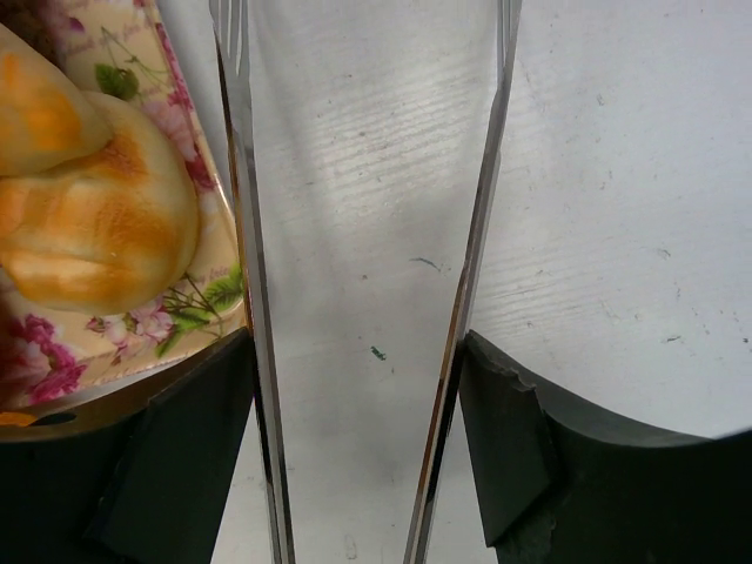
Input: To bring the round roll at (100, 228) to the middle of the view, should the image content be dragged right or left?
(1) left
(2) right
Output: (2)
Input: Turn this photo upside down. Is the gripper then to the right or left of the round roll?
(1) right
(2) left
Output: (2)
